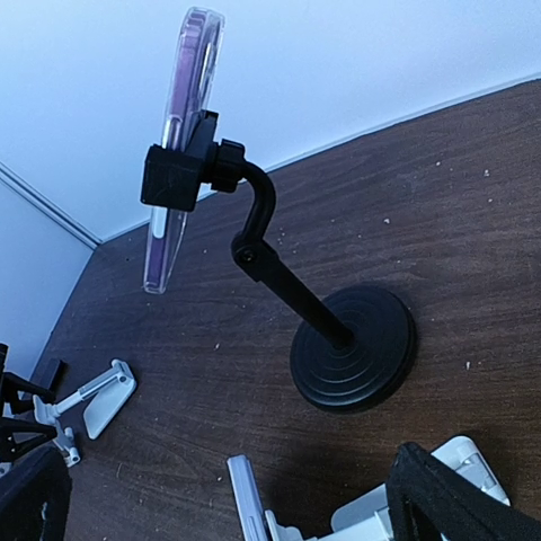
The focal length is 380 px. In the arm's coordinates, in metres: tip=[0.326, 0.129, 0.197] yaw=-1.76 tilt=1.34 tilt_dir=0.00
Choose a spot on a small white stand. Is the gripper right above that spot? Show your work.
Small white stand: pixel (112, 388)
Spot straight below the gripper: (414, 523)
Error right in the picture ≈ -0.341 m
Error up in the picture ≈ 0.235 m
Picture right, in the arm's axes = (cos(yaw), sin(yaw)) = (cos(-1.76), sin(-1.76)) = (-0.188, -0.982)
Picture up, in the arm's axes = (-sin(yaw), cos(yaw)) = (0.982, -0.188)
Move = error right * picture right + error up * picture up = -0.341 * (-0.188, -0.982) + 0.235 * (0.982, -0.188) = (0.295, 0.291) m
Target = tip + move = (0.326, 0.129) + (0.295, 0.291) = (0.621, 0.420) m
Length of the move = sqrt(0.295^2 + 0.291^2) = 0.414 m
Lined up (within 0.02 m)? 0.414 >= 0.02, so no
